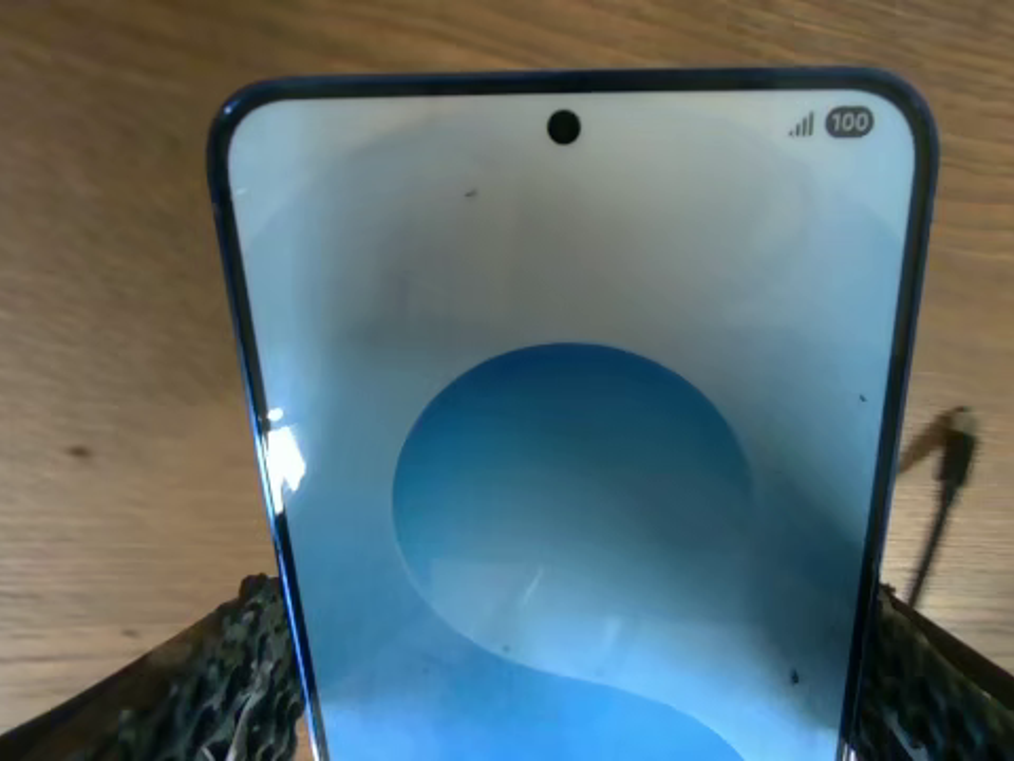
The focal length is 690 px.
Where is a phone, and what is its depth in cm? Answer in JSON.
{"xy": [575, 267], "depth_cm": 7.1}
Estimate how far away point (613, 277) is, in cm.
7.1
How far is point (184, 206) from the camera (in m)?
0.156
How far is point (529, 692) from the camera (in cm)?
8.7
